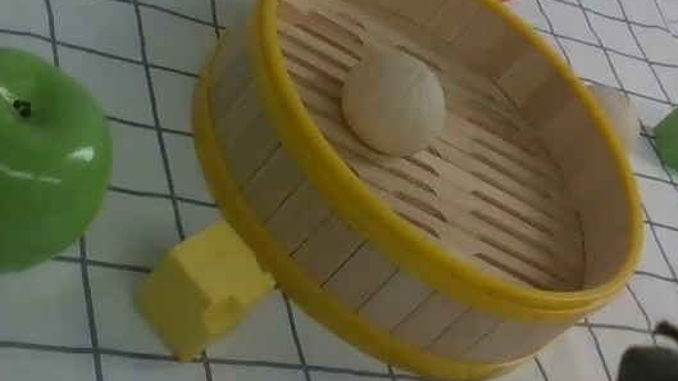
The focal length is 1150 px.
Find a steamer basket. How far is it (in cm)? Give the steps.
Pixel: (397, 232)
Endpoints: (251, 19), (579, 317)
Size in pixels = sqrt((579 - 251)^2 + (317 - 19)^2) = 443 px
Actual size ≈ 19.2 cm
Depth = focal length * actual size / size in pixels = 1150 * 19.2 / 443 = 49.8 cm
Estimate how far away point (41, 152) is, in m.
0.39
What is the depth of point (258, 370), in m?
0.47
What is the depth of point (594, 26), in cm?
82.5
